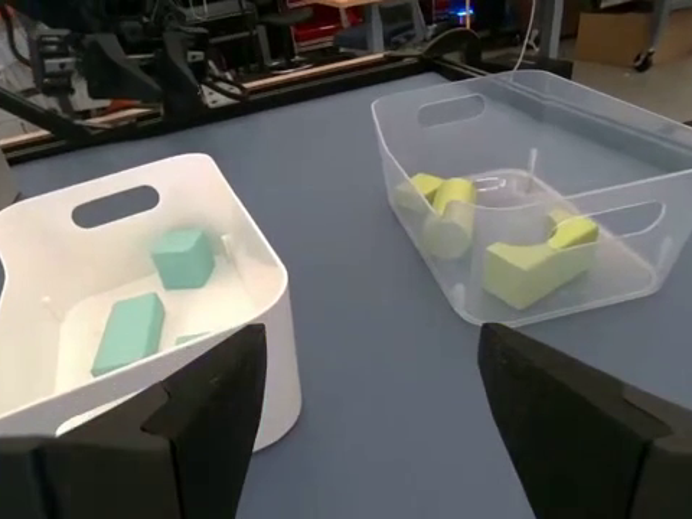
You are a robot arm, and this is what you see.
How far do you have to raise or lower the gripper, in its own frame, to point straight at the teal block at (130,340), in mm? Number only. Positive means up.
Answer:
-75
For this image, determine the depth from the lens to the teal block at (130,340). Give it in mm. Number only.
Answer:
257
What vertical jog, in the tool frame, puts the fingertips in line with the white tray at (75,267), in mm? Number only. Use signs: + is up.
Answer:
-57
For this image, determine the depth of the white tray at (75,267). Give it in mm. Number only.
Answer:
314
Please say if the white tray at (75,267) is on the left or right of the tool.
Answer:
left
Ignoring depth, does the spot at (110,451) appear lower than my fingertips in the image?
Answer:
yes
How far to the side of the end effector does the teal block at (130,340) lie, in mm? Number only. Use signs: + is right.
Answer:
-119
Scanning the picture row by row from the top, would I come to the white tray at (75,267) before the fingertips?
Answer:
yes
